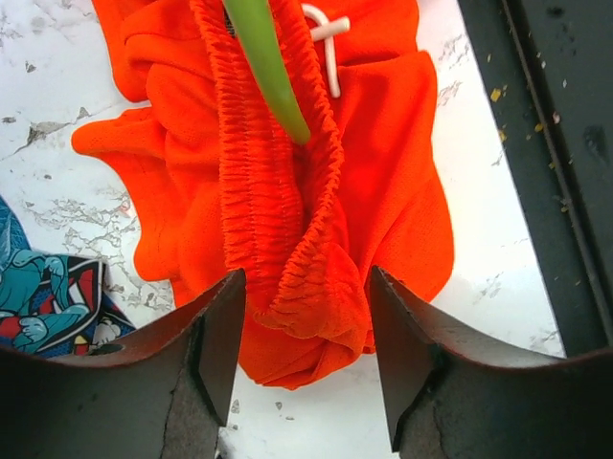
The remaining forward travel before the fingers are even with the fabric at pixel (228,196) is 3.8 centimetres.
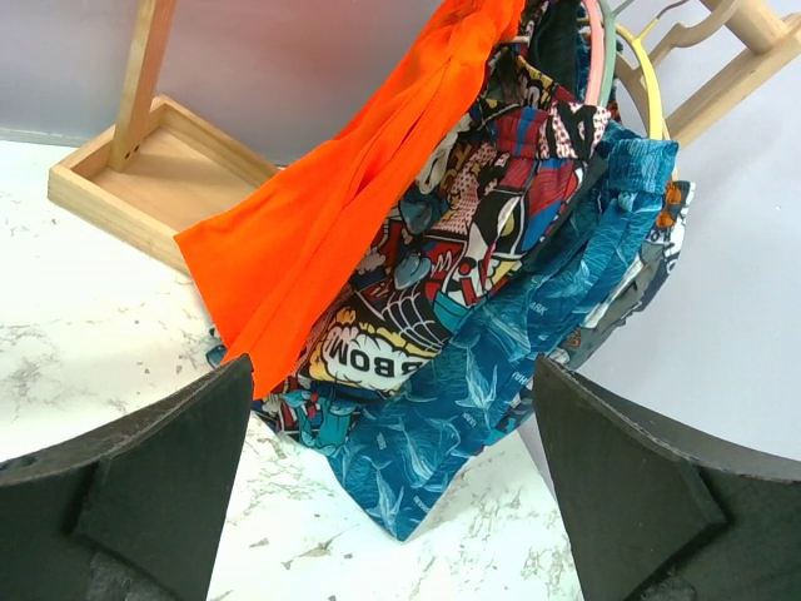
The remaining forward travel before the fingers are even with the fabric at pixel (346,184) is 23.6 centimetres.
